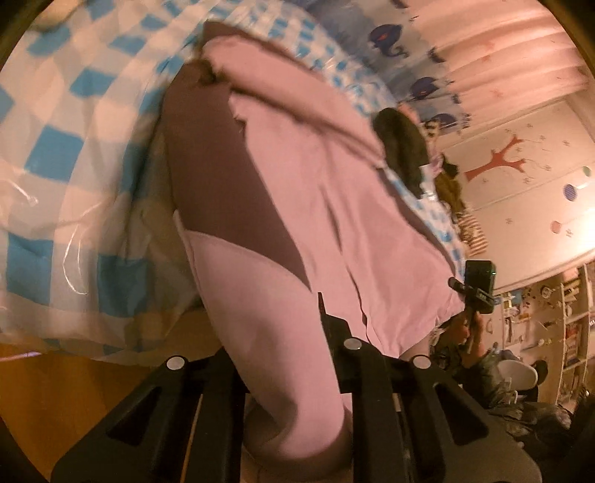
In camera coordinates, the surface at (448,159) has a depth of 62.8 inches.
Comparing the surface at (133,245) with the surface at (349,79), the nearer to the camera is the surface at (133,245).
Between the surface at (158,103) and the surface at (340,221), the one that comes first in depth is the surface at (158,103).
The surface at (318,224) has a depth from the camera of 11.8 inches.
As far as I can tell, the surface at (239,84) is 10.5 inches from the camera.
Going straight from the surface at (239,84) to the surface at (448,159) covers 79.6 inches.
